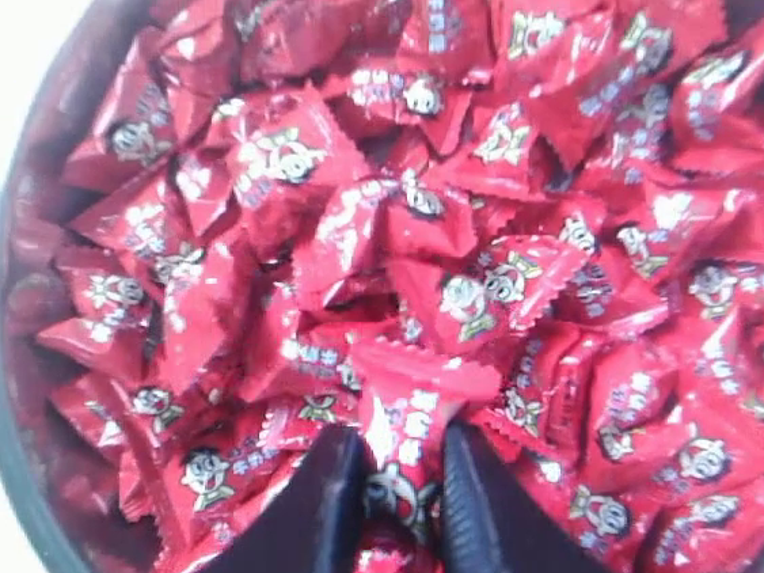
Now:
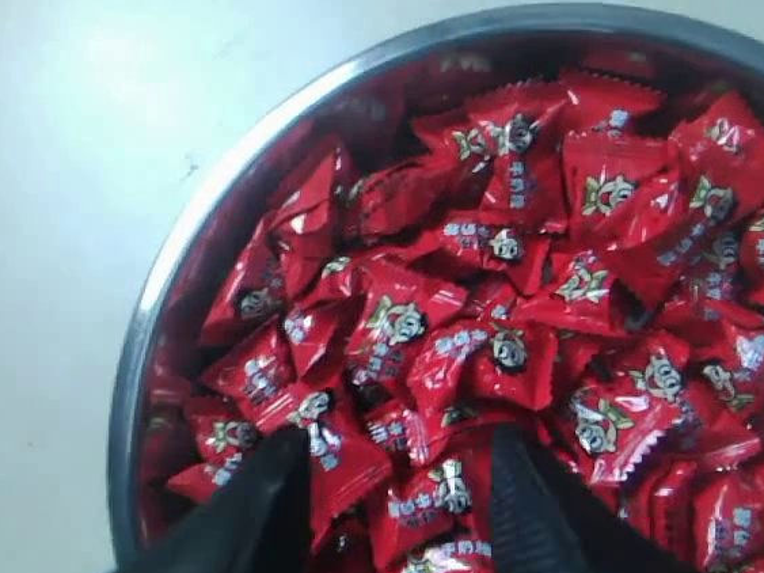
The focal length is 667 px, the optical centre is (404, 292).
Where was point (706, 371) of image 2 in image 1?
[621, 235]
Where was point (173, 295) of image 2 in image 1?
[37, 127]
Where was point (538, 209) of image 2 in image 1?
[460, 55]
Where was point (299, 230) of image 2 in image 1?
[188, 57]
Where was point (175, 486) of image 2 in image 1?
[46, 340]
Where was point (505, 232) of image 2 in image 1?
[422, 82]
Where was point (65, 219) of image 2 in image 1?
out of view
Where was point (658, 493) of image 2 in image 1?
[563, 361]
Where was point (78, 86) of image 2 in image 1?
out of view
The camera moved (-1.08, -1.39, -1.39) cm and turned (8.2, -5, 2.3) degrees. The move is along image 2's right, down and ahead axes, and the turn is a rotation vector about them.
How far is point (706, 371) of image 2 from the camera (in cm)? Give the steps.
Match in image 1: (621, 235)
Lens distortion: small
Corrected for the turn = (621, 235) rotated by (-8.2, 5, -2.3) degrees = (686, 320)
Shift in y = 320 - 371 = -51 px
Pixels from centre = 320 - 292 = 28 px
Depth = (focal length * move down - pixels from centre * move ahead) / shift = (667 * (-1.39) - 28 * (-1.39)) / (-51) = (-927.13 - (-38.92)) / (-51) = -888.21 / (-51) = 17.4 cm
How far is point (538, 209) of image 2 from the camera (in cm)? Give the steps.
Match in image 1: (460, 55)
Lens distortion: small
Corrected for the turn = (460, 55) rotated by (-8.2, 5, -2.3) degrees = (508, 153)
Shift in y = 153 - 209 = -56 px
Pixels from centre = 153 - 292 = -139 px
Depth = (focal length * move down - pixels from centre * move ahead) / shift = (667 * (-1.39) - (-139) * (-1.39)) / (-56) = (-927.13 - 193.21) / (-56) = -1120.34 / (-56) = 20.0 cm
